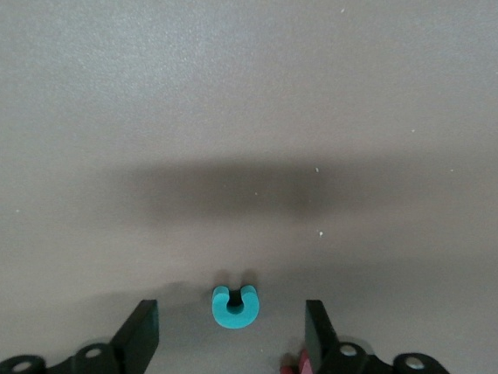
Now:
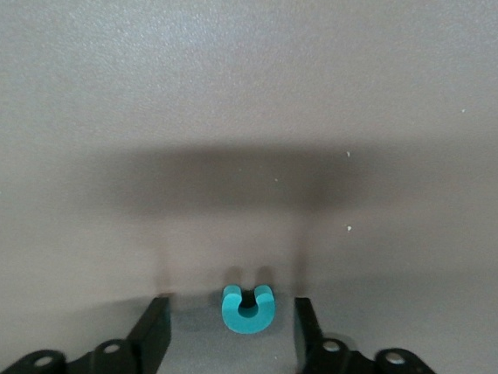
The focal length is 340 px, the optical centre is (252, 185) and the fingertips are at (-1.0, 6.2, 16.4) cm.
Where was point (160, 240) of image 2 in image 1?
[157, 248]
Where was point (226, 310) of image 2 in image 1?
[215, 308]
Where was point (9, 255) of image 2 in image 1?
[25, 265]
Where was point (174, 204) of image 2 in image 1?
[169, 217]
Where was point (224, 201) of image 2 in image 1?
[213, 213]
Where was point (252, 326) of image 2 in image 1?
[240, 322]
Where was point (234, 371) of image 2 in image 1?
[225, 364]
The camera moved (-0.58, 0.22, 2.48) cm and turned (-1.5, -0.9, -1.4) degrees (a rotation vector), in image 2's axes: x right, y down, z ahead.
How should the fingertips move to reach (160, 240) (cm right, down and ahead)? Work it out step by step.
In image 1: (157, 248)
Lens distortion: small
Corrected for the turn = (157, 248) rotated by (1.5, 0.9, 1.4) degrees = (162, 236)
Parallax in y = 236 − 240 = -4 px, too small to triangulate
Depth by eye ≈ 15.0 cm
Right of the camera = (x − centre x) × depth ÷ focal length = (160 − 252) × 15.0 ÷ 340 = -4.1 cm
Down from the camera = (y − centre y) × depth ÷ focal length = (240 − 185) × 15.0 ÷ 340 = 2.4 cm
Offset = (right, down, depth) − fingertips = (-4.1, 2.4, 15.0) − (-1.0, 6.2, 16.4) = (-3.1, -3.8, -1.4) cm
Is that point where the fingertips would close? no
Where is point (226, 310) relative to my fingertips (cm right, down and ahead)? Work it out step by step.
In image 1: (215, 308)
Lens distortion: small
Corrected for the turn = (215, 308) rotated by (1.5, 0.9, 1.4) degrees = (218, 297)
Parallax in y = 297 − 310 = -13 px
Pixels from centre = 297 − 185 = 112 px
Depth = (focal length × move down − pixels from centre × move ahead) ÷ parallax = (340 × 0.22 − 112 × 2.48) ÷ (-13) = (74.8 − 277.76) ÷ (-13) = -202.96 ÷ (-13) = 15.6 cm
Right of the camera = (x − centre x) × depth ÷ focal length = (226 − 252) × 15.6 ÷ 340 = -1.2 cm
Down from the camera = (y − centre y) × depth ÷ focal length = (310 − 185) × 15.6 ÷ 340 = 5.7 cm
Offset = (right, down, depth) − fingertips = (-1.2, 5.7, 15.6) − (-1.0, 6.2, 16.4) = (-0.2, -0.5, -0.8) cm
Is that point where the fingertips would close? yes
